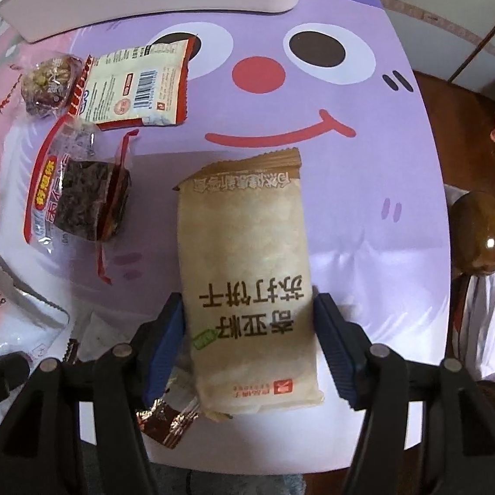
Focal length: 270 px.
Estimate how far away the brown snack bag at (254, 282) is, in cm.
11.7
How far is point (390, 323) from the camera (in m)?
0.12
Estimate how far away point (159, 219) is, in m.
0.13
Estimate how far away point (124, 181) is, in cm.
11.8
